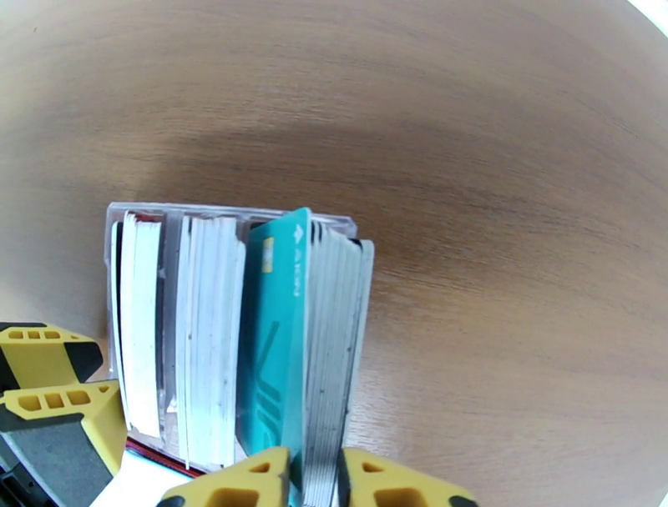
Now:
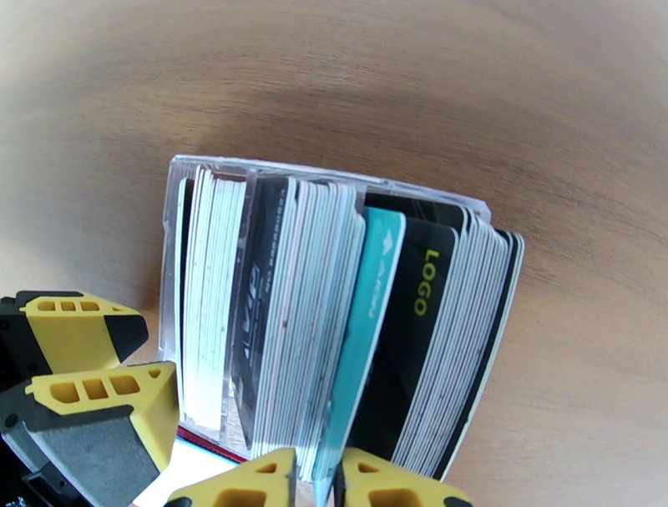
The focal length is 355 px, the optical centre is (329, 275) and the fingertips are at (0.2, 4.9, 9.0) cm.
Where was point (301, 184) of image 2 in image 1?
[193, 220]
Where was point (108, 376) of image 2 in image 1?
[65, 391]
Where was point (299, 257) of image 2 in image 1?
[194, 280]
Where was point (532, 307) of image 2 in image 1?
[451, 315]
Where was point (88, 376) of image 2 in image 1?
[48, 391]
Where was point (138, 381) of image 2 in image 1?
[89, 394]
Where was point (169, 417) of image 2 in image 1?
[116, 426]
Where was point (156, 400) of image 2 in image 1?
[104, 410]
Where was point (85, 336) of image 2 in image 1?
[49, 360]
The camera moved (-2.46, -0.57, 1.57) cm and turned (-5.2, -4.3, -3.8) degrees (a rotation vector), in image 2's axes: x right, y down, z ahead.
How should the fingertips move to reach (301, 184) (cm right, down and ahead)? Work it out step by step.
In image 1: (193, 220)
Lens distortion: too large to triangulate
Depth by eye ≈ 8.3 cm
Right of the camera = (x − centre x) × depth ÷ focal length = (301 − 329) × 8.3 ÷ 355 = -0.7 cm
Down from the camera = (y − centre y) × depth ÷ focal length = (184 − 275) × 8.3 ÷ 355 = -2.1 cm
From the fingertips = (right, down, depth) − fingertips = (-0.7, -2.1, 8.3) − (0.2, 4.9, 9.0) = (-0.9, -7.0, -0.7) cm
Between the fingers? no
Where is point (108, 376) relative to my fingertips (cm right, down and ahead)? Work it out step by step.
In image 1: (65, 391)
Lens distortion: too large to triangulate
Depth by eye ≈ 9.8 cm
Right of the camera ≈ -7.5 cm
Down from the camera ≈ 3.4 cm
From the fingertips = (right, down, depth) − fingertips = (-7.5, 3.4, 9.8) − (0.2, 4.9, 9.0) = (-7.7, -1.5, 0.8) cm
Between the fingers? no
